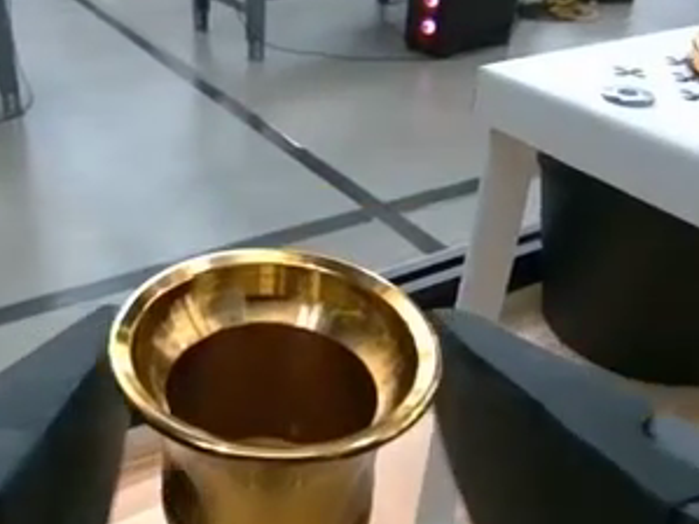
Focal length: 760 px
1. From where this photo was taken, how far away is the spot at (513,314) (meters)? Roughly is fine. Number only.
0.37
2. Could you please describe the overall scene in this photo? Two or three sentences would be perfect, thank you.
A shiny, gold-coloured metal vessel with a flared rim is in the foreground, between the two dark jaws of a gripper. To the right is a white table with a few small items on top and a large black container beneath it. Behind them is a grey floor crossed by dark lines, with a black box showing glowing reddish lights near the top.
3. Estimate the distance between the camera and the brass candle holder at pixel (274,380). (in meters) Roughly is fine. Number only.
0.10
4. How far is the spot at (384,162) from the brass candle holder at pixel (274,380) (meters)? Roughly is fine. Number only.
2.65
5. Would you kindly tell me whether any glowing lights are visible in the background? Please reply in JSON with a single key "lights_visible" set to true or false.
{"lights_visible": true}
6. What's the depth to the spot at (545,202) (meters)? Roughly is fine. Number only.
0.34
